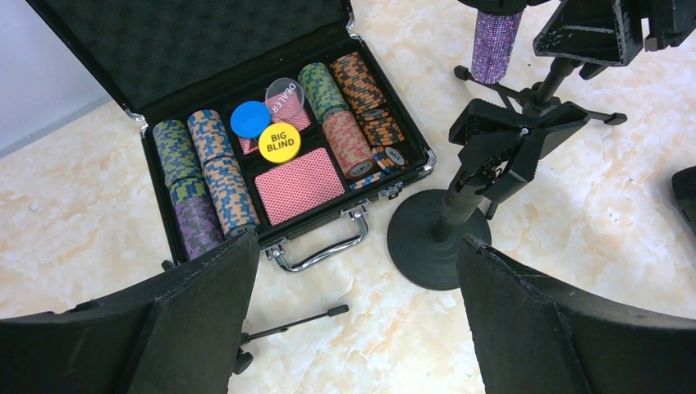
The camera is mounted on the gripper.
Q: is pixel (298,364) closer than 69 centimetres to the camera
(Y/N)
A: Y
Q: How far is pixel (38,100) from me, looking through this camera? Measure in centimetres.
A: The camera is 47.2 centimetres from pixel (38,100).
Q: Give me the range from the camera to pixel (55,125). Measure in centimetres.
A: 49.7 centimetres.
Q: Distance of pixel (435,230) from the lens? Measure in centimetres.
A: 36.7 centimetres or so.
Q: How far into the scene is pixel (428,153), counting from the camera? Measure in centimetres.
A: Looks like 38.4 centimetres.
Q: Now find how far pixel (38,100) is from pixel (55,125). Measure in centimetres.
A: About 3.9 centimetres apart.
